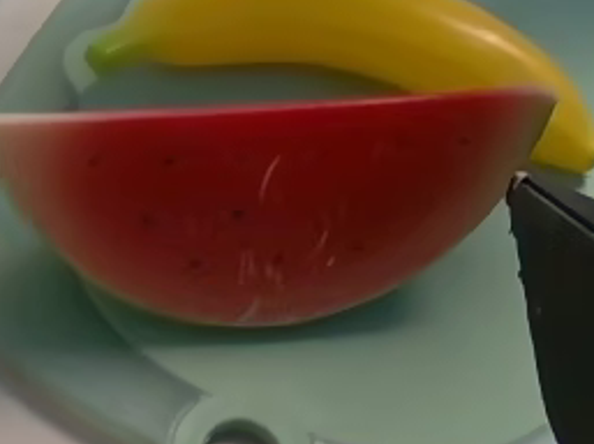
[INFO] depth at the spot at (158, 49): 0.286 m
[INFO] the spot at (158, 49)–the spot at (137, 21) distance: 0.011 m
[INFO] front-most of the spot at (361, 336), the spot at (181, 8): the spot at (361, 336)
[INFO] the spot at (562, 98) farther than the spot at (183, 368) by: 0.064 m
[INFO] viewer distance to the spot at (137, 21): 0.284 m
